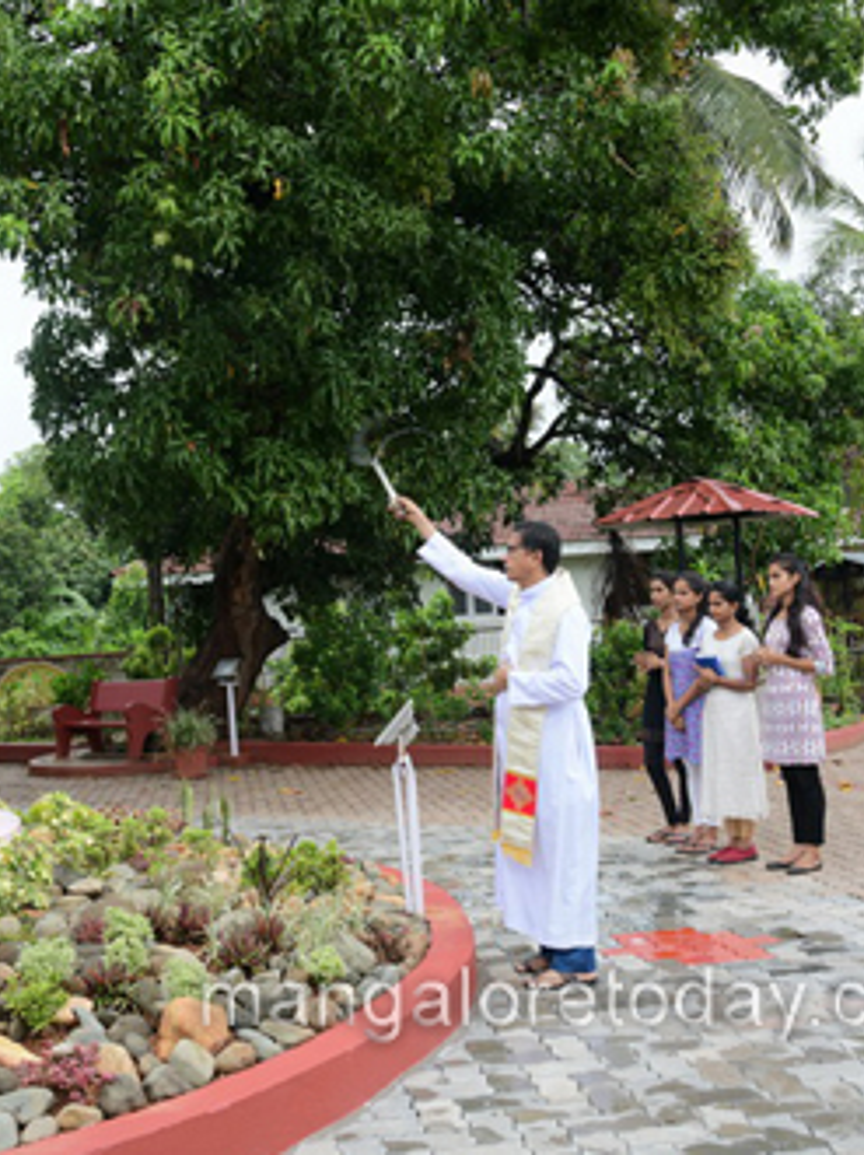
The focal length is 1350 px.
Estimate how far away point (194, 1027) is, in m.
4.33
